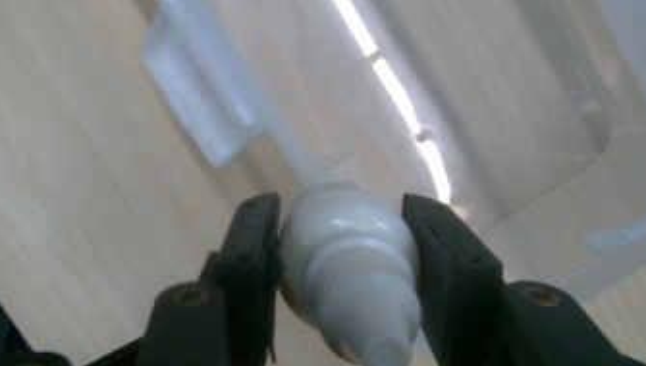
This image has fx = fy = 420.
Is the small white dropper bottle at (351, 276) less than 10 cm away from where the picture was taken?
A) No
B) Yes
B)
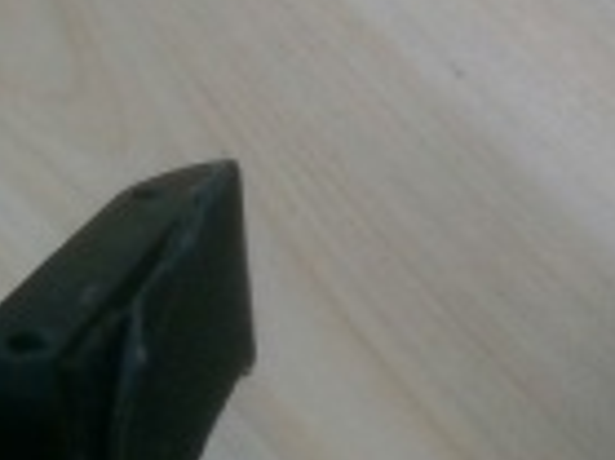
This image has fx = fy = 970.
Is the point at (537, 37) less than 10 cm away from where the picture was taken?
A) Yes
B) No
B)
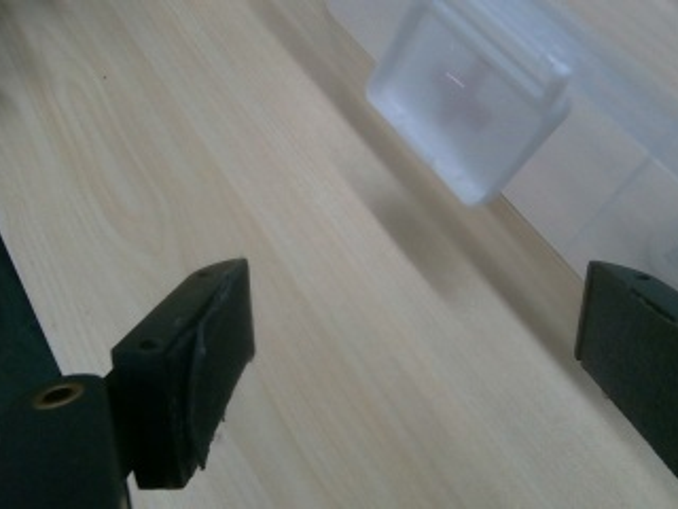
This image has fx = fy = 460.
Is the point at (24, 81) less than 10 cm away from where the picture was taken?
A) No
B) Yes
A)
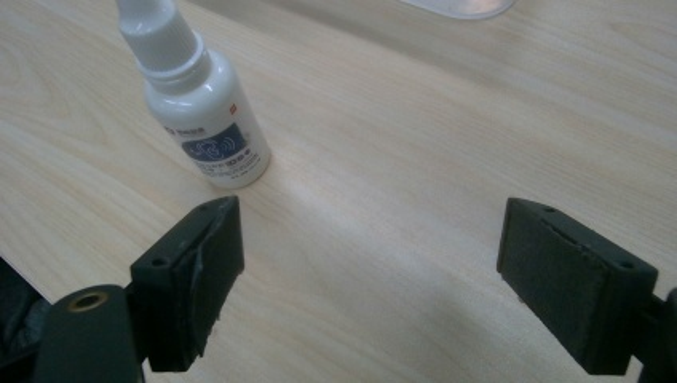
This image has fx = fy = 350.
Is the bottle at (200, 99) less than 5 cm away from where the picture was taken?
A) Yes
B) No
B)
